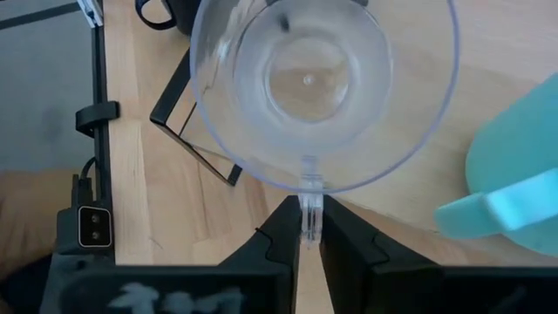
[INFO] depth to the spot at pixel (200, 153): 22.3 centimeters
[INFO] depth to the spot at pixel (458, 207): 10.9 centimeters
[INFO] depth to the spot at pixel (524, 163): 11.2 centimeters
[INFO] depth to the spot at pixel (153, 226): 33.0 centimeters
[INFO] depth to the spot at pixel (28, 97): 144.8 centimeters
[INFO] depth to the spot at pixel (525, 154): 11.2 centimeters
